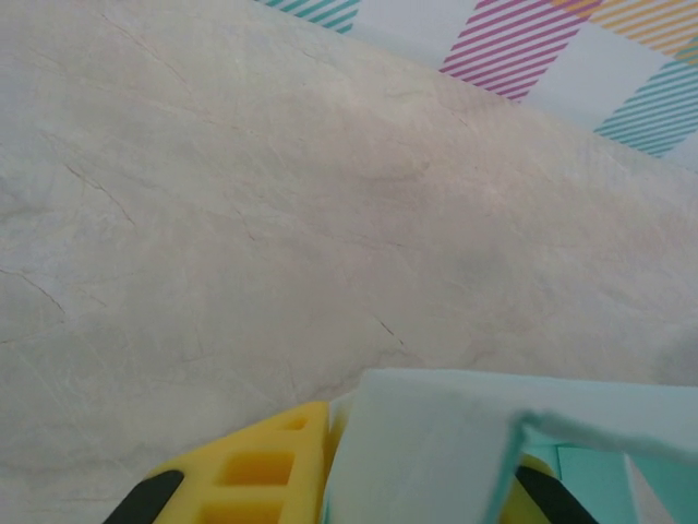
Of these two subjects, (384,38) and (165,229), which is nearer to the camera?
(165,229)

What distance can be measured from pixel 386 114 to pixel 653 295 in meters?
0.249

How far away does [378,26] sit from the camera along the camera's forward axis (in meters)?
0.359

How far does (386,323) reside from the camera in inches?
9.60

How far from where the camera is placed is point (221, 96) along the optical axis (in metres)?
0.286

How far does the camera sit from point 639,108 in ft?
1.311

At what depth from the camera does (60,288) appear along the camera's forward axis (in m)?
0.199

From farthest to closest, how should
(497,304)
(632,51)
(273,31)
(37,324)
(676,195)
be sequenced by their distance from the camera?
1. (676,195)
2. (632,51)
3. (273,31)
4. (497,304)
5. (37,324)

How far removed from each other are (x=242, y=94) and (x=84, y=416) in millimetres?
217

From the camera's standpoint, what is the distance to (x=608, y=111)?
40.6cm

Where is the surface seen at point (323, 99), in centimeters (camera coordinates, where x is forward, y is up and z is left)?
(31.5, 12.0, 1.4)

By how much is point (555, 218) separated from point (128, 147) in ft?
1.000

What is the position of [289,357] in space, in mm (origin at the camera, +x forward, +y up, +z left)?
(217, -48, 27)

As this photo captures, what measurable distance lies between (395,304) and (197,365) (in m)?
0.114

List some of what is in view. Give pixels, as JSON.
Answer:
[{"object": "paper box", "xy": [436, 420]}]

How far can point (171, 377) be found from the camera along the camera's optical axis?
0.196 m

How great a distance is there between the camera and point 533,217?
32.6cm

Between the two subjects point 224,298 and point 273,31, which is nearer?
point 224,298
